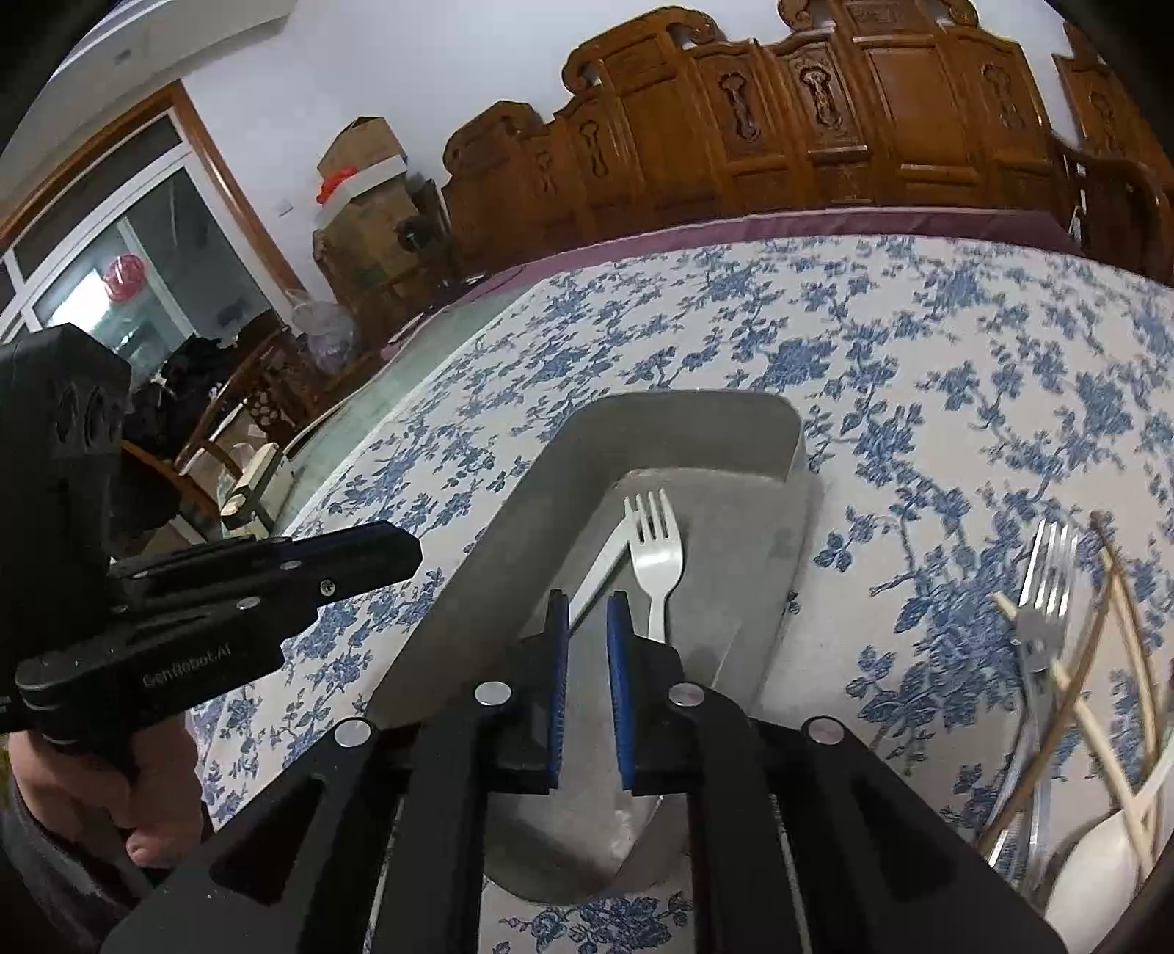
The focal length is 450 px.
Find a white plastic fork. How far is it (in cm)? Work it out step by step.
Pixel: (654, 538)
Opposite edges: (634, 571), (683, 561)
Apparent span = √((683 − 634)² + (571 − 561)²) = 50 px
Physical span ≈ 2.3 cm
Distance from the camera = focal length × physical span / apparent span = 450 × 2.3 / 50 = 20.7 cm
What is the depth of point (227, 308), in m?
1.59
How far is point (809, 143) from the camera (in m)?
0.73
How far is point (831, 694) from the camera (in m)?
0.14
